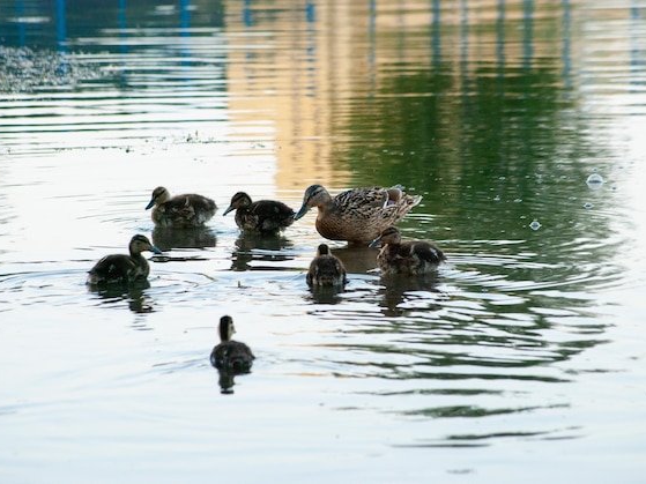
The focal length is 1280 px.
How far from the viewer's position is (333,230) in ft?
44.1

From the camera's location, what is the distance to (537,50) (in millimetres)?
38182

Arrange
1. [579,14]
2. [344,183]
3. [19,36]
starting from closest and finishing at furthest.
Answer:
1. [344,183]
2. [19,36]
3. [579,14]

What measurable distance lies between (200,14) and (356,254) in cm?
4806

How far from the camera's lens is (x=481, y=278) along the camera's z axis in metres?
11.3

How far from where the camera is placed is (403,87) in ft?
93.6

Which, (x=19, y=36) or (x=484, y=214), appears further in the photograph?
(x=19, y=36)

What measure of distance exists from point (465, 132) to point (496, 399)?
13.6 metres

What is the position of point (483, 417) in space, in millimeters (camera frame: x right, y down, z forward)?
(969, 1060, 7733)

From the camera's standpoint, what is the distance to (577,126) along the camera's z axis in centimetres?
2168

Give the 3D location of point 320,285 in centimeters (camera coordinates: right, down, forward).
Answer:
(-2, 38, 1100)

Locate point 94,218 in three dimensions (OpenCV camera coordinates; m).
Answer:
(-2.64, -0.27, 14.81)

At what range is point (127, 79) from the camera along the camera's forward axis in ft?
101

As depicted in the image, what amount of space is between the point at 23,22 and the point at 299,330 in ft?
151

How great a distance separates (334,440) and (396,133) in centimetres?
1425

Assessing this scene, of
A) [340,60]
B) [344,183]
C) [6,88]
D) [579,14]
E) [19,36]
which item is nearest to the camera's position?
[344,183]

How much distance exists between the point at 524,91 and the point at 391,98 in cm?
289

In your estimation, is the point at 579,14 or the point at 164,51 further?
the point at 579,14

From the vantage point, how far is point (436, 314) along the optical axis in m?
10.1

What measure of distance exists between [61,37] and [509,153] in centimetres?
2890

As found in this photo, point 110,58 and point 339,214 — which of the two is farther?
point 110,58

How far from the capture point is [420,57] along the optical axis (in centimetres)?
3605

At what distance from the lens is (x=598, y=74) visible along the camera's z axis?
30.4 metres
